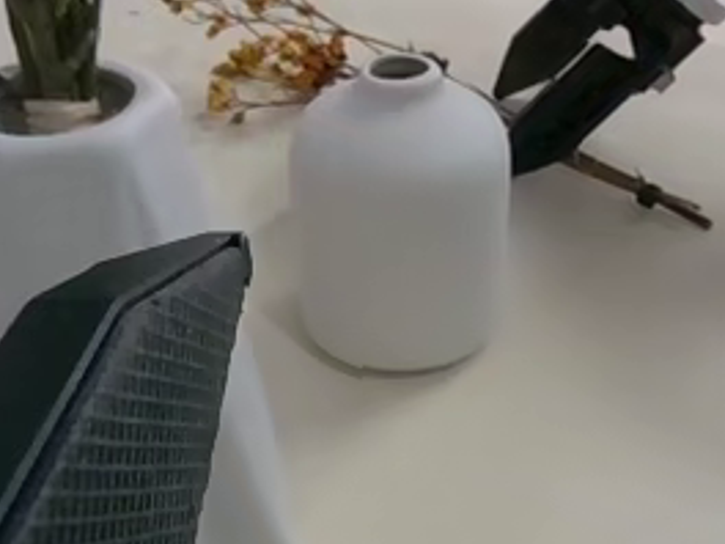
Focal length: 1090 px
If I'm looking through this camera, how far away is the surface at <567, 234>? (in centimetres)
42.1

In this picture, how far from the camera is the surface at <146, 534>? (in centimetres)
8.2

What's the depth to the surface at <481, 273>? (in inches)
13.5

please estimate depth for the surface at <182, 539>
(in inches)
3.6

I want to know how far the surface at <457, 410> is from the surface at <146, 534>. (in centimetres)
27.0

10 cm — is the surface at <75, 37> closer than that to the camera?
No

